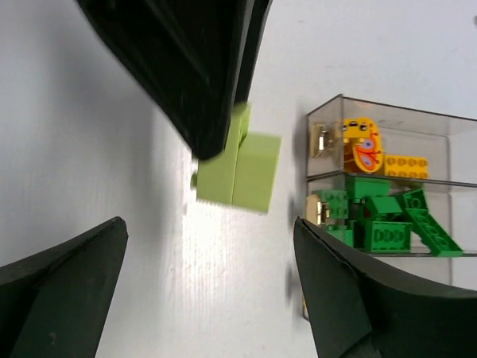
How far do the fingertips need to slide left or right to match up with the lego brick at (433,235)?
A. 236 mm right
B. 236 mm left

A

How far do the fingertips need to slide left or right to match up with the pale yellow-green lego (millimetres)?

12 mm right

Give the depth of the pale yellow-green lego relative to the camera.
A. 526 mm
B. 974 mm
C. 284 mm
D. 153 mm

D

